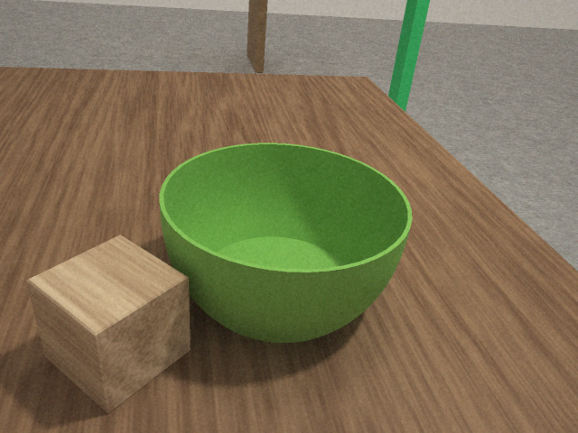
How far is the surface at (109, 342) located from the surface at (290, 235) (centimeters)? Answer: about 16.5 centimetres
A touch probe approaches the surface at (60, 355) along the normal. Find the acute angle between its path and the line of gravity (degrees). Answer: about 90 deg
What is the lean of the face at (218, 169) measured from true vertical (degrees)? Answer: about 3 deg
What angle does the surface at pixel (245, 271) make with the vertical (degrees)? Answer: about 1 deg
